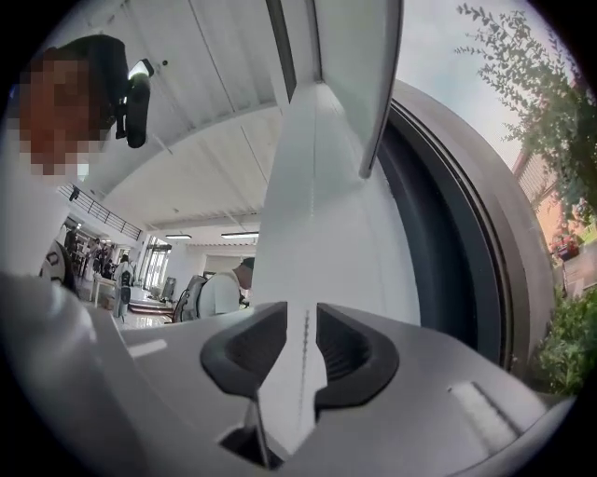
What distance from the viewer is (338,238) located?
0.598 ft

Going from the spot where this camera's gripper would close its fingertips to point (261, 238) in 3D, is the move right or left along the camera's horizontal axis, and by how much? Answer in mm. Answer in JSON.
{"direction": "left", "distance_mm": 53}

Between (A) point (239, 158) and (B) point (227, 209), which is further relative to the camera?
(B) point (227, 209)

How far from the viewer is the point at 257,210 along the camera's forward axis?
9.500 feet

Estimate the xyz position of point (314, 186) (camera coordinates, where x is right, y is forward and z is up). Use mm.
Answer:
(24, 220, 80)

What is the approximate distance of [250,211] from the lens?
114.83 inches

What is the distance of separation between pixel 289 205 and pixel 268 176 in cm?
205.6

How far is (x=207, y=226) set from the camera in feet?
10.412

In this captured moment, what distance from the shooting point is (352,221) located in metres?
0.190

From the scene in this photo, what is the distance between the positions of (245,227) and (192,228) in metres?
1.592

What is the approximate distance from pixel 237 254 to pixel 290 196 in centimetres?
484.3

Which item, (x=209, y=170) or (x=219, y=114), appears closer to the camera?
(x=219, y=114)

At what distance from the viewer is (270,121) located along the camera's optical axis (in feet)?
4.117

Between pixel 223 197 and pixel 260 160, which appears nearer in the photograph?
pixel 260 160

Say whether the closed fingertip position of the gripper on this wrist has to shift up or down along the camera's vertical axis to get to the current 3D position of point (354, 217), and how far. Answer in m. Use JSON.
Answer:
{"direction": "up", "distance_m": 0.079}

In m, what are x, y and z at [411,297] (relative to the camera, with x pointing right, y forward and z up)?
(0.147, 0.148, -0.082)

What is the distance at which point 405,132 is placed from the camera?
0.197 meters

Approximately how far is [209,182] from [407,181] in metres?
2.674

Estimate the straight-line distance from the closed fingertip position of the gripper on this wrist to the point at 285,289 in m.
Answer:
0.067

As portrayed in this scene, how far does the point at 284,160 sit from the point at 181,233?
16.168 feet

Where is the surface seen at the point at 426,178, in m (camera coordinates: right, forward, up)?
(0.197, 0.166, 0.090)

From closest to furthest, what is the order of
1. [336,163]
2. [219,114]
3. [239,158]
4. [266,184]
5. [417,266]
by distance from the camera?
[417,266] → [336,163] → [219,114] → [239,158] → [266,184]

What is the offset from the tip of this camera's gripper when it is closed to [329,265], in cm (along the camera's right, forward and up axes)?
(4.4, 6.4, 1.7)

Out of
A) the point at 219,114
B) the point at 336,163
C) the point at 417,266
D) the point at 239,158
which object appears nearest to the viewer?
the point at 417,266

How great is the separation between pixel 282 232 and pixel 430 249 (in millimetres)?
206

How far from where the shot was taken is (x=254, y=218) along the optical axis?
3030mm

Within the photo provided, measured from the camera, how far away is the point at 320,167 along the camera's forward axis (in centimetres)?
23.7
